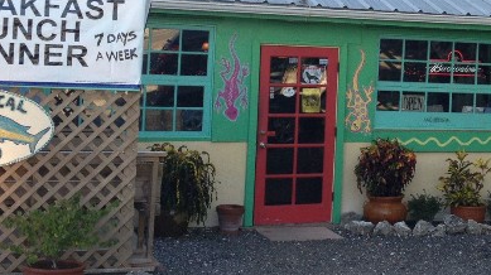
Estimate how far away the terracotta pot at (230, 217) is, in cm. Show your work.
Edge pixels: (230, 204), (230, 235)
Real size ~ 32.8 cm
Size in pixels = 235 - 204 = 31 px
Focal length ~ 970 px
Depth = focal length * real size / size in pixels = 970 * 32.8 / 31 = 1026.3 cm
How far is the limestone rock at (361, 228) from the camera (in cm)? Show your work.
Edge pixels: (343, 225), (374, 227)
Real size ~ 33.6 cm
Size in pixels = sqrt((374 - 343)**2 + (227 - 225)**2) = 31 px
Depth = focal length * real size / size in pixels = 970 * 33.6 / 31 = 1051.4 cm
